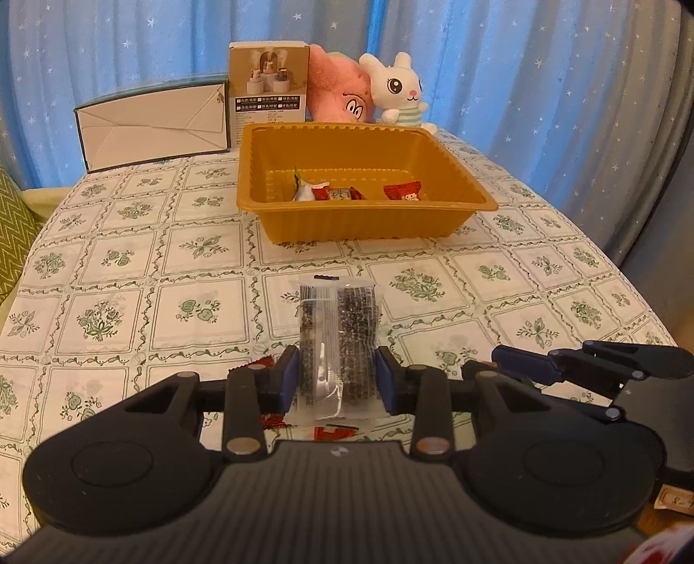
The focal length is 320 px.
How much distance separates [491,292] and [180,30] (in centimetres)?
90.1

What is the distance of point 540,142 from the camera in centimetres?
77.9

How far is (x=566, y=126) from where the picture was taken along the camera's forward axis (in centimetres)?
78.7

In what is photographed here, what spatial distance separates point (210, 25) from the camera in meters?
0.612

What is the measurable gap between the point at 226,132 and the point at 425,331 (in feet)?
1.440

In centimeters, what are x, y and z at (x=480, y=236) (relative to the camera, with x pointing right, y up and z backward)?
(18.0, 4.8, -38.5)

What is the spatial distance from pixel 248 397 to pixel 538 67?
1.013 metres

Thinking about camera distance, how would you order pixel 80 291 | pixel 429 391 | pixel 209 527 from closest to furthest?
pixel 209 527
pixel 429 391
pixel 80 291

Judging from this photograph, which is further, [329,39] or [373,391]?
[329,39]

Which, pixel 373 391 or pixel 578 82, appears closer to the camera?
pixel 373 391

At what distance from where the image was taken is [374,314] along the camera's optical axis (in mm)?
161

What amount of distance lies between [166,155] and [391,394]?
0.535 m

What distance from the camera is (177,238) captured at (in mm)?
324

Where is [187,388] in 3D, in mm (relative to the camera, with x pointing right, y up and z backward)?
(-43, -32, -81)

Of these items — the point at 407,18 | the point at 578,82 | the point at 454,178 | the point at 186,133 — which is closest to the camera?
the point at 454,178

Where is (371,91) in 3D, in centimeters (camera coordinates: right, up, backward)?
(5.8, 33.0, -51.9)

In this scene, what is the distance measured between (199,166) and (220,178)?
0.061 m

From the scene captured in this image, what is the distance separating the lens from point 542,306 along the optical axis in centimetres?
30.1

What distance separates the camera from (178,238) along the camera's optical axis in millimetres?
324

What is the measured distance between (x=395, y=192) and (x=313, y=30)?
54.6 centimetres

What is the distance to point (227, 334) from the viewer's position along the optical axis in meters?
0.245

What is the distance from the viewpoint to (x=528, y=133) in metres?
0.774

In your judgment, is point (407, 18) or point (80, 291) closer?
point (80, 291)
